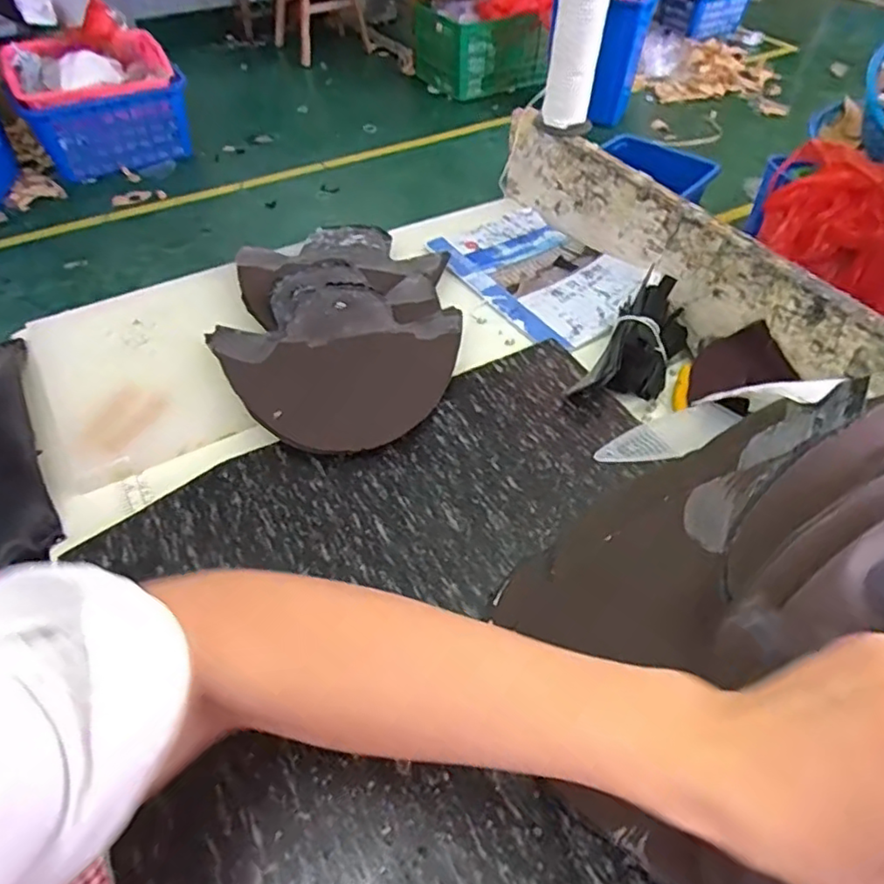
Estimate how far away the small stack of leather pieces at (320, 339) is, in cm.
52.2
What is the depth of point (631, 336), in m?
0.476
